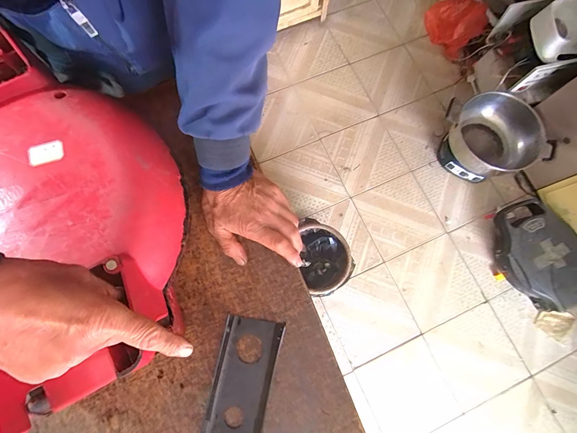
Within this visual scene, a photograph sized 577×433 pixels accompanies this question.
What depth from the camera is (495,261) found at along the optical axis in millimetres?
1214

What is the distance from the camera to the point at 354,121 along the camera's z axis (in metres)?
1.392

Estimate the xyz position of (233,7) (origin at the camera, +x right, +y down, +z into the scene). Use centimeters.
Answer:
(-4.6, -17.6, 25.4)

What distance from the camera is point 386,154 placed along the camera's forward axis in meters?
1.379

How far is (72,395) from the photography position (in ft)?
1.035

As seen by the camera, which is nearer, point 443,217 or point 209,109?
point 209,109

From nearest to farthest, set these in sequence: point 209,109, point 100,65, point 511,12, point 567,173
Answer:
point 209,109 < point 100,65 < point 567,173 < point 511,12

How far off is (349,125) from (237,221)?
115.1 cm

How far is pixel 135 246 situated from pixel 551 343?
152.0 centimetres

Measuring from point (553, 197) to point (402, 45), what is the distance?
99.6 centimetres

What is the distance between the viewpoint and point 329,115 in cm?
141.9

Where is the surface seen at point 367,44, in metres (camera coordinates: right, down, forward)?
(0.405, -0.883, 1.549)

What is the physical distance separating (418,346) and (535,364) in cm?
44.1

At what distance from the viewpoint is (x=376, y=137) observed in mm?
1403

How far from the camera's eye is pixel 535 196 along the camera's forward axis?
1.287 meters

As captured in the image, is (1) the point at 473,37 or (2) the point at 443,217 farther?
(1) the point at 473,37

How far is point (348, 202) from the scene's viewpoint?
1.302m

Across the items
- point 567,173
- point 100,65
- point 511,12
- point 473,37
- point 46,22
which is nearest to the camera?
point 46,22

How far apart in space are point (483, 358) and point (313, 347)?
1.113 metres

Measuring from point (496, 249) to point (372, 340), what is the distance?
0.623 meters

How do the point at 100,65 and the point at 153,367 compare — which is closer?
the point at 153,367

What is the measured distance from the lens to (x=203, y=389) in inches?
14.71

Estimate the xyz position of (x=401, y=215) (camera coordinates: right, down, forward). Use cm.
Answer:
(48.7, -0.3, 129.2)
